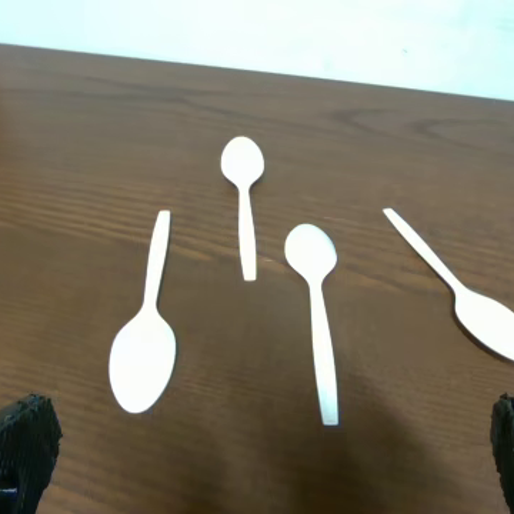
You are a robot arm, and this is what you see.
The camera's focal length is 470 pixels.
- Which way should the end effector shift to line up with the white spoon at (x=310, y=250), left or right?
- right
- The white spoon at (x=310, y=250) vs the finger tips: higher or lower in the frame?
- higher
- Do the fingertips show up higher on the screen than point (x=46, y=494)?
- yes
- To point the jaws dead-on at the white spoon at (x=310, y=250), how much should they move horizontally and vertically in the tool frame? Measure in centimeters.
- right 3.0 cm; down 7.4 cm
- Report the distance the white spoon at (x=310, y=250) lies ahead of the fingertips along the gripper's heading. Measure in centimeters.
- 23.9 cm
